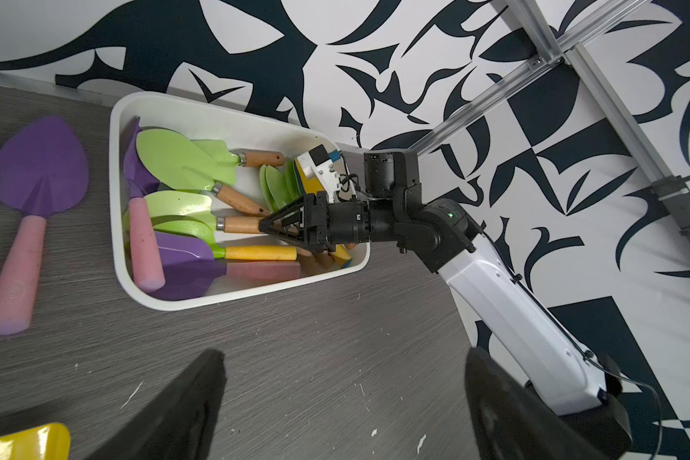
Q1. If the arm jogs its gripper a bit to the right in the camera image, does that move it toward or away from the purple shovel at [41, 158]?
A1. away from

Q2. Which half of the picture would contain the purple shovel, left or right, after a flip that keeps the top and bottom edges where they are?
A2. right

